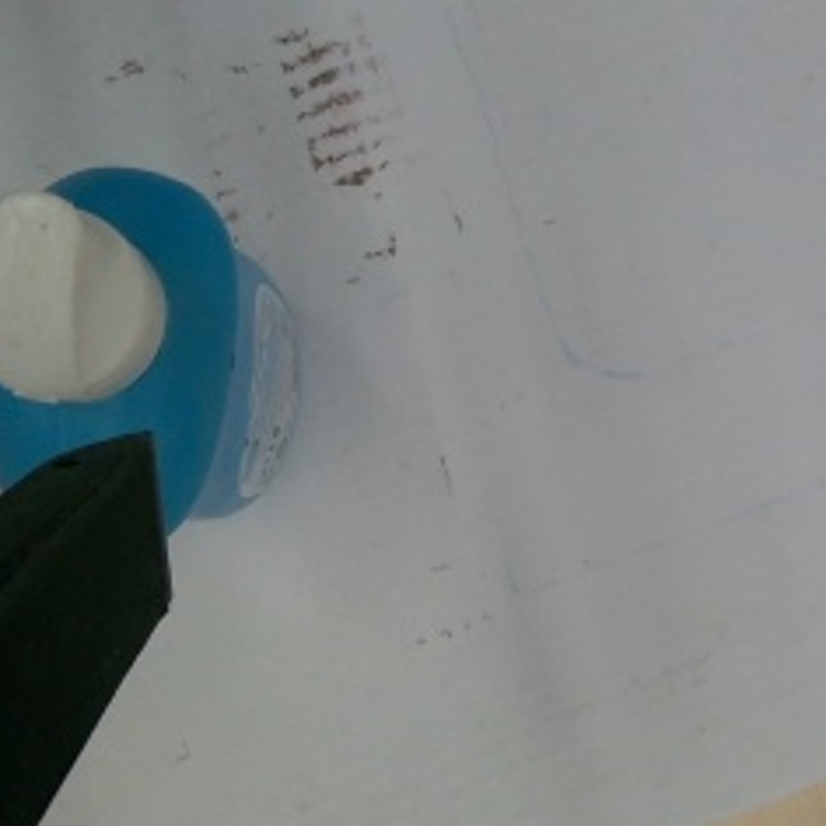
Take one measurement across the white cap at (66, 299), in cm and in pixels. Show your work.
True size: about 3.3 cm
Endpoints: (66, 201), (66, 400)
Size in pixels = 400 - 201 = 199 px
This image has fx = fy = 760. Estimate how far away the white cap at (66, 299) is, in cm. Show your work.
Distance = focal length * true size / size in pixels = 760 * 3.3 / 199 = 12.6 cm
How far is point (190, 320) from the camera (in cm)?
15.3
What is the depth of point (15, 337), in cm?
12.2
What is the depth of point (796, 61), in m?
0.343
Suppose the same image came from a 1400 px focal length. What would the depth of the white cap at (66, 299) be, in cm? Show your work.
Distance = focal length * true size / size in pixels = 1400 * 3.3 / 199 = 23.2 cm
